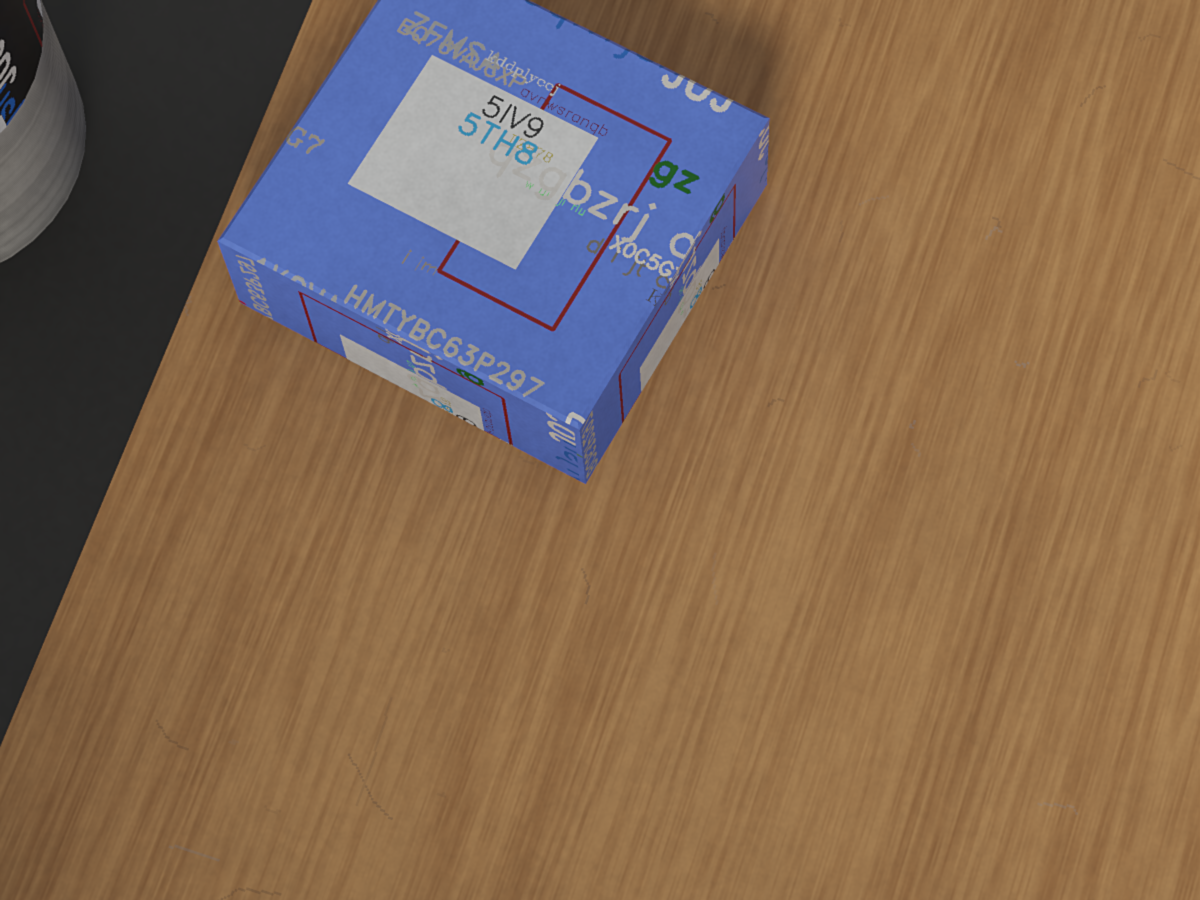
How far are the spot at pixel (229, 264) and the box @ (499, 217) from each other? Answer: 5.1 centimeters
Camera-to-box @ (499, 217) range? Answer: 53.9 centimeters
Say the depth of the spot at pixel (989, 76). Answer: 57.8 centimeters
Compute the depth of the spot at pixel (521, 516) in camera coordinates. Answer: 55.0 centimeters
Given 84 centimeters, is the spot at pixel (470, 696) nearer the camera than that? Answer: yes
distance from camera to the spot at pixel (1094, 58)? Answer: 57.8 centimeters
What's the distance from my viewpoint to the spot at pixel (728, 862)? Answer: 52.6 centimeters
